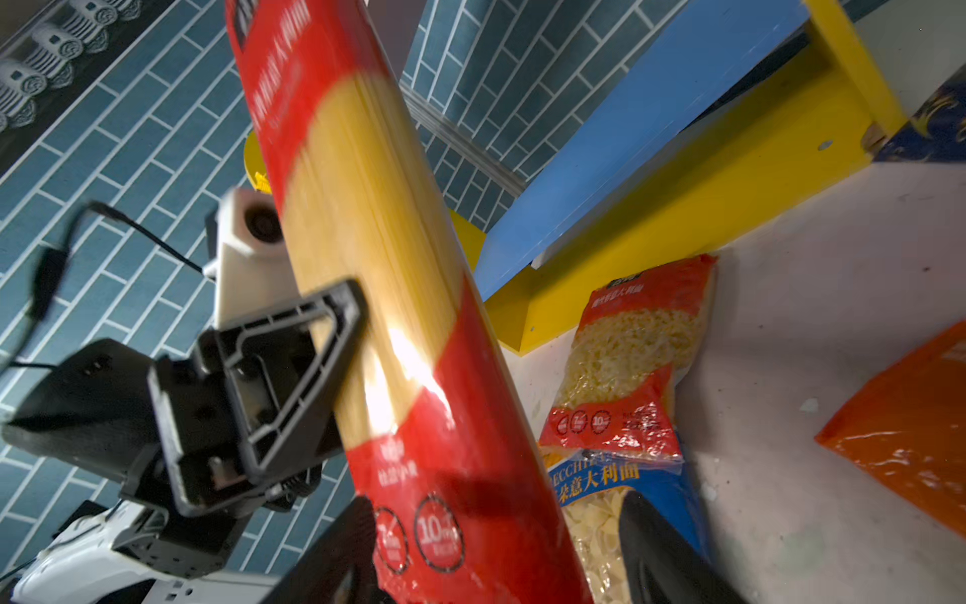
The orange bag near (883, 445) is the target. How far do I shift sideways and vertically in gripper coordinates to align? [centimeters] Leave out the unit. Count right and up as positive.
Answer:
20.1, -4.5
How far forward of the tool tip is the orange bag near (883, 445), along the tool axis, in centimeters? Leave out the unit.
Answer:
6.3
